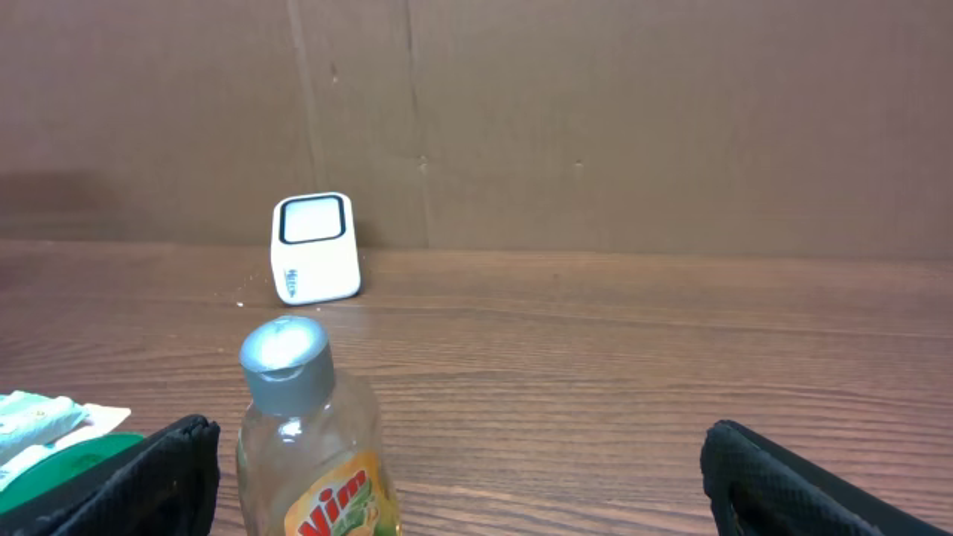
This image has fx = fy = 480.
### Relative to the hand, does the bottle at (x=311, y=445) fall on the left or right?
left

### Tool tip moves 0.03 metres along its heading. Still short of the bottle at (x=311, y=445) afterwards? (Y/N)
Y

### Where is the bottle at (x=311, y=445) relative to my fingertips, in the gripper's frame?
0.060 metres to the left / 0.064 metres down / 0.063 metres forward

